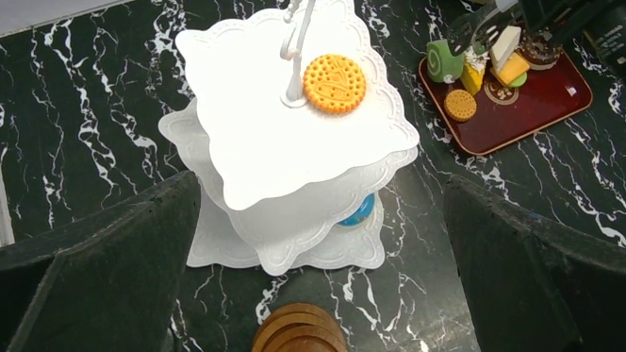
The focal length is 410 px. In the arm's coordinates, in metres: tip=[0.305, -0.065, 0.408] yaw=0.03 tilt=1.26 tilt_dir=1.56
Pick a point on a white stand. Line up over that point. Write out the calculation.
White stand: at (302, 160)
Spot straight below the gripper: (295, 246)
Gap right in the image ≈ -0.002 m
Gap up in the image ≈ 0.047 m
Image right, in the arm's axes = (cos(yaw), sin(yaw)) = (cos(0.03), sin(0.03)) = (1.000, 0.030)
Image up, in the arm's axes = (-sin(yaw), cos(yaw)) = (-0.030, 1.000)
Move = gap right × image right + gap up × image up = -0.002 × (1.000, 0.030) + 0.047 × (-0.030, 1.000) = (-0.003, 0.047) m
New position = tip + move = (0.305, -0.065) + (-0.003, 0.047) = (0.302, -0.018) m
Distance to move = √((-0.003)² + 0.047²) = 0.047 m
Lined up to begin with (within 0.02 m)? 0.047 ≥ 0.02, so no
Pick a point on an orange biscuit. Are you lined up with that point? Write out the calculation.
Orange biscuit: at (335, 82)
Spot straight below the gripper: (295, 246)
Gap right in the image ≈ 0.022 m
Gap up in the image ≈ 0.107 m
Image right, in the arm's axes = (cos(yaw), sin(yaw)) = (cos(0.03), sin(0.03)) = (1.000, 0.030)
Image up, in the arm's axes = (-sin(yaw), cos(yaw)) = (-0.030, 1.000)
Move = gap right × image right + gap up × image up = 0.022 × (1.000, 0.030) + 0.107 × (-0.030, 1.000) = (0.019, 0.108) m
New position = tip + move = (0.305, -0.065) + (0.019, 0.108) = (0.324, 0.043) m
Distance to move = √(0.019² + 0.108²) = 0.110 m
Lined up (within 0.02 m)? 0.110 ≥ 0.02, so no
